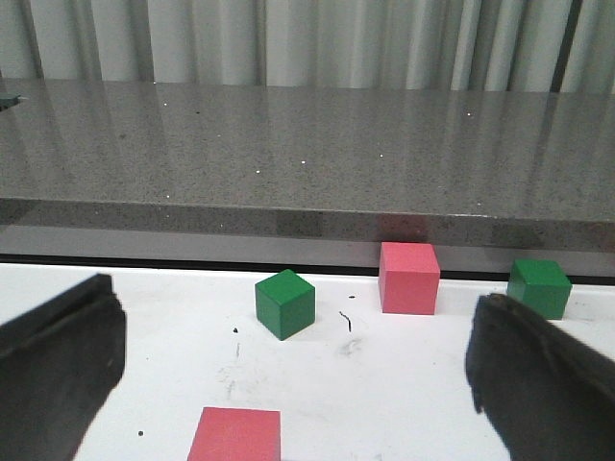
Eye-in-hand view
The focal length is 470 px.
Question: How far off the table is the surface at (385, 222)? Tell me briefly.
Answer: It's 8.0 cm up.

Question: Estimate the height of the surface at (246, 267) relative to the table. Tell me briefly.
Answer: Its height is 0.0 cm.

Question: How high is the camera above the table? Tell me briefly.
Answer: The camera is at 36.1 cm.

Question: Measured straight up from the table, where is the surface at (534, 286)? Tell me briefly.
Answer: It's 4.4 cm up.

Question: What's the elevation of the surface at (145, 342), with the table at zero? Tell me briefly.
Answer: It's 0.0 cm up.

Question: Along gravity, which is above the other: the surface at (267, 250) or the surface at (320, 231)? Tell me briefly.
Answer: It's the surface at (320, 231).

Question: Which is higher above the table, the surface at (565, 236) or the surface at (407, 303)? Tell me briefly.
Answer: It's the surface at (565, 236).

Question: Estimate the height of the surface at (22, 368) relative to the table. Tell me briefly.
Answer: It's 30.9 cm up.

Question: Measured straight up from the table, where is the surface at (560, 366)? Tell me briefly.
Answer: It's 30.6 cm up.

